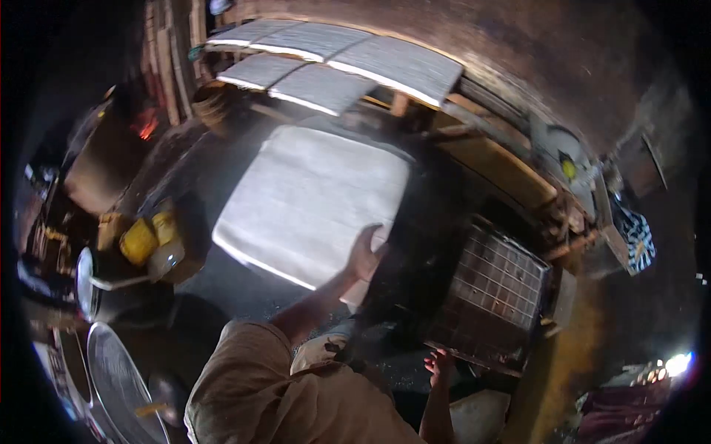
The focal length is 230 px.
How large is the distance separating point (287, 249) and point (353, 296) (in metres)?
0.231

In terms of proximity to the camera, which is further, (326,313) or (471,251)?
(471,251)

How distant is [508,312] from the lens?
78.8 cm

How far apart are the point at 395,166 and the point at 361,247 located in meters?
0.347

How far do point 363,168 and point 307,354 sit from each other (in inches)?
22.15

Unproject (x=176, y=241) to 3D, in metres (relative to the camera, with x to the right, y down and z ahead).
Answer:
(-1.182, 0.105, 1.079)

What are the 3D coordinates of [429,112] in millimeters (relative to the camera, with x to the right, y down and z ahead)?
(438, -745, 1352)

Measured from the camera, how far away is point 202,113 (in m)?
1.245

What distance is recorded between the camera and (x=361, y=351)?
123.4 cm

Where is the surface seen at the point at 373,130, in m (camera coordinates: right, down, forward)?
(0.058, -0.524, 1.199)

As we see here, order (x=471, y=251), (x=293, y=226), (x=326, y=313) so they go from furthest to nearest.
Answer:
(x=471, y=251), (x=293, y=226), (x=326, y=313)

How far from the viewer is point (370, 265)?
0.492 meters

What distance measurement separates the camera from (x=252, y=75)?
3.671 ft

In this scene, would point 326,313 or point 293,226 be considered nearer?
point 326,313

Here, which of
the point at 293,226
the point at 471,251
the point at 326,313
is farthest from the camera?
the point at 471,251

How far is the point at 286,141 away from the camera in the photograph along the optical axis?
0.718 metres

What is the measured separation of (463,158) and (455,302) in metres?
1.084

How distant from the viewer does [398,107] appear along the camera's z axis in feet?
3.009

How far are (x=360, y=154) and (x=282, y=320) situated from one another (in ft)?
1.834

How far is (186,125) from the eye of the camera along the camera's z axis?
1640 millimetres

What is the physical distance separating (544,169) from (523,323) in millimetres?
705

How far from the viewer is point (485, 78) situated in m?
0.929
